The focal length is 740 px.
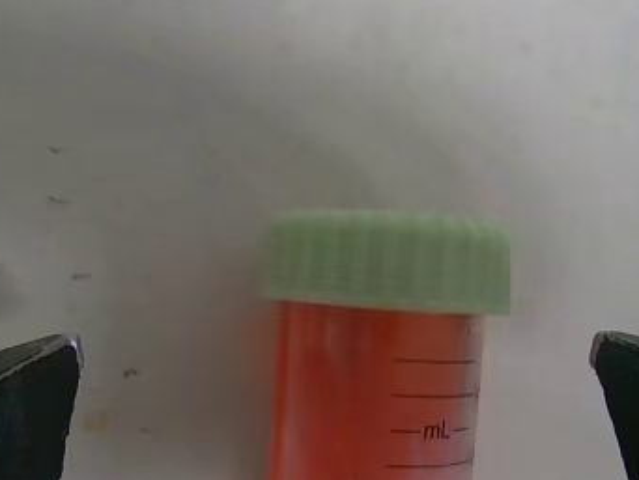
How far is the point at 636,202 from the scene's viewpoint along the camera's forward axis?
136mm

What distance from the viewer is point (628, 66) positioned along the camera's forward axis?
13.7 centimetres

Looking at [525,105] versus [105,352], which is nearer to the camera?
[105,352]

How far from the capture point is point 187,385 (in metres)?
0.11

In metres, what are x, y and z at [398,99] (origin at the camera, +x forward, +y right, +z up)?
(0.124, 0.013, 0.023)

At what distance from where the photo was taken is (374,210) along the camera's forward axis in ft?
0.40

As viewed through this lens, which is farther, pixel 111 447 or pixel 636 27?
pixel 636 27

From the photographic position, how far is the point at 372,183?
0.400 feet

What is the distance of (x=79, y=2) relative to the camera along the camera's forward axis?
11.1 cm

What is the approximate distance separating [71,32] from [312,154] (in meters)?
0.04

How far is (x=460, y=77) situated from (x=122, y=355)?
0.236ft

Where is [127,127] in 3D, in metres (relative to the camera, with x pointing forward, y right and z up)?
(0.112, -0.029, 0.017)

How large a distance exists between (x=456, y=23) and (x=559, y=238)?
0.04 m

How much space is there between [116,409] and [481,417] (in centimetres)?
5.9

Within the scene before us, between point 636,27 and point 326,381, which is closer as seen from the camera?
point 326,381

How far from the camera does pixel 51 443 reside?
0.279 feet

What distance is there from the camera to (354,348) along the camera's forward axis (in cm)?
10.3

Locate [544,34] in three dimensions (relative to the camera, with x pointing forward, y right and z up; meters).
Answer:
(0.133, 0.039, 0.035)

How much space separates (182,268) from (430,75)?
2.05 inches

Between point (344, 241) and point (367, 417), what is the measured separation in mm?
25

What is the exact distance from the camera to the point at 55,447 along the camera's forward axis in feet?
0.28
